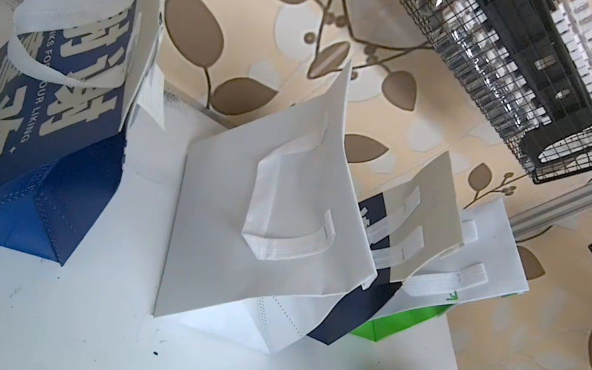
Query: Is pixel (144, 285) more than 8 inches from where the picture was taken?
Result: yes
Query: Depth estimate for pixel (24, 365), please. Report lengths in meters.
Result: Its depth is about 0.33 meters.
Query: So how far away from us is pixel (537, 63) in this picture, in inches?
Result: Around 17 inches.
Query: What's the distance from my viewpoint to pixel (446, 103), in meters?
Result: It's roughly 0.67 meters from the lens.
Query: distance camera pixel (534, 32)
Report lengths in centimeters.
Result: 39 centimeters, roughly.
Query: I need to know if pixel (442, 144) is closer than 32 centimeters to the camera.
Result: no
